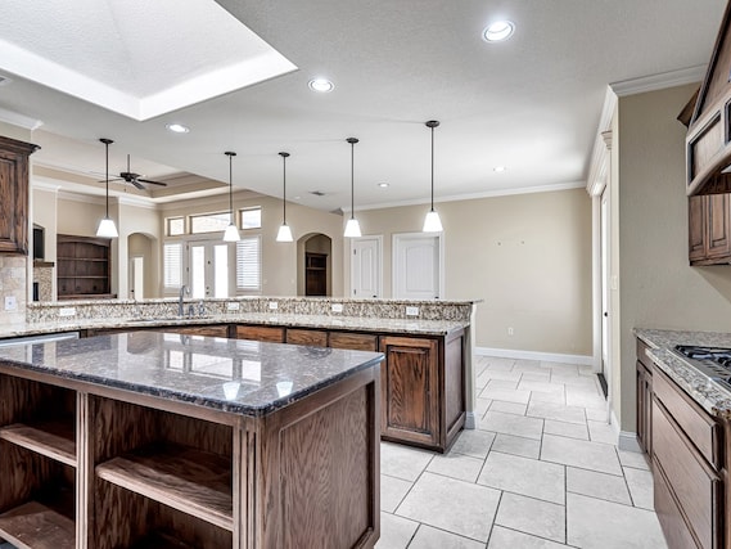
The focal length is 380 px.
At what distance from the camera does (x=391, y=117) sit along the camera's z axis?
319 centimetres

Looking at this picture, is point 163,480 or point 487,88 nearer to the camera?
point 163,480

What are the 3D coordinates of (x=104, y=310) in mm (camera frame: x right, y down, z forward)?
(-2583, 358, 3844)

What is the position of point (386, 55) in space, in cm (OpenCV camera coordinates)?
(13, -133, 229)

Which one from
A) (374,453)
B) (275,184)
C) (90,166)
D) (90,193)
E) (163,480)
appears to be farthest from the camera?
(90,193)

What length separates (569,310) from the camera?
5.31 m

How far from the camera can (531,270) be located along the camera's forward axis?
5.58m

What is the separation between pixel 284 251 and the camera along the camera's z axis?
7703 millimetres

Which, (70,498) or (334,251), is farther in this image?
(334,251)

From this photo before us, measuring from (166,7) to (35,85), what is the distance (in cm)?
109

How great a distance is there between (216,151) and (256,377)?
11.2 feet

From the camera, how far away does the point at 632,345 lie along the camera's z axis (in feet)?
8.57

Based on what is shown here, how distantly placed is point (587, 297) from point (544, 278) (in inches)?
24.8

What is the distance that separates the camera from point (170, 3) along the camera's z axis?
2.57 m

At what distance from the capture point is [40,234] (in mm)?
6542

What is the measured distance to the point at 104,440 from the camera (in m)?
1.51

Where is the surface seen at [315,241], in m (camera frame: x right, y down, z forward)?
(-1.19, -0.80, 9.12)

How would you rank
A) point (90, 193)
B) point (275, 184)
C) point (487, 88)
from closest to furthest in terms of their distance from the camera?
point (487, 88) < point (275, 184) < point (90, 193)

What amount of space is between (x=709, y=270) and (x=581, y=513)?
1.80 m

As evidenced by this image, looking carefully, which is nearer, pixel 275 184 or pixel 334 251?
pixel 275 184

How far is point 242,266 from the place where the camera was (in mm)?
8233

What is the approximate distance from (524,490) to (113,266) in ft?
29.8

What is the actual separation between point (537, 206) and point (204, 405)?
5.52 m
